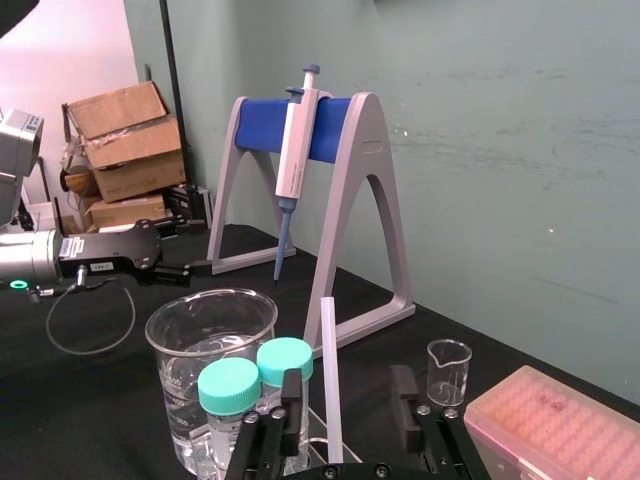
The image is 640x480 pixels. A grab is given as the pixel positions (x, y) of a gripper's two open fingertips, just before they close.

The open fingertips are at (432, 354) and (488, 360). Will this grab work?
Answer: No

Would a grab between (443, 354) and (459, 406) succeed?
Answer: Yes

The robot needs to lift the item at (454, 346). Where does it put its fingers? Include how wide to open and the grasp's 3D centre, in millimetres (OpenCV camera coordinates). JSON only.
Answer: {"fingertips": [[414, 372], [479, 384]], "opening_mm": 60, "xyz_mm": [115, 124, 370]}

